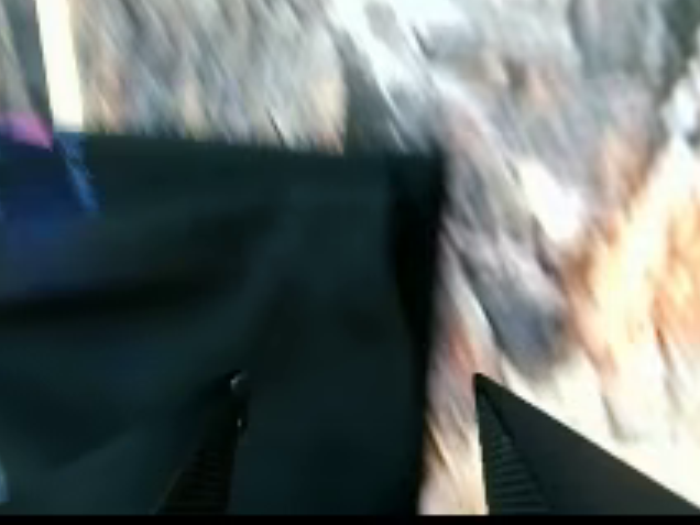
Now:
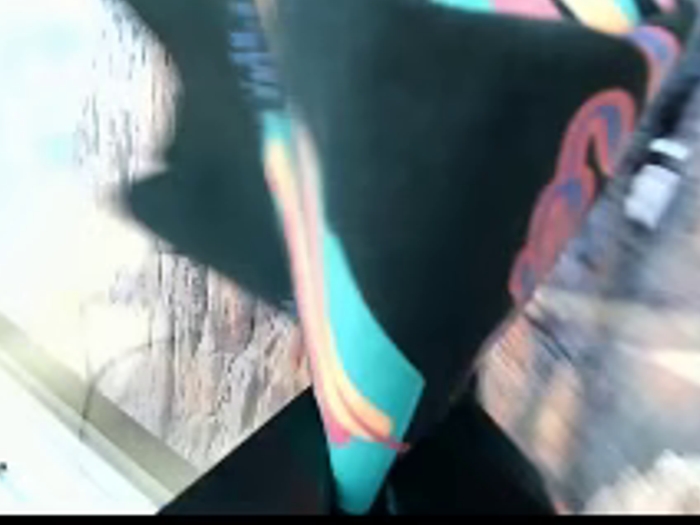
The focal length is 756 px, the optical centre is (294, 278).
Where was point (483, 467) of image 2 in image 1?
on the gripper
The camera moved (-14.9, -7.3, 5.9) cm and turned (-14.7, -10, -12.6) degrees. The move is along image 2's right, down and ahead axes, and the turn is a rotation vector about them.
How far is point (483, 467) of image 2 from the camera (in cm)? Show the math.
Same point in image 1: it moves with the camera, so can't triangulate
Depth ≈ 11.6 cm
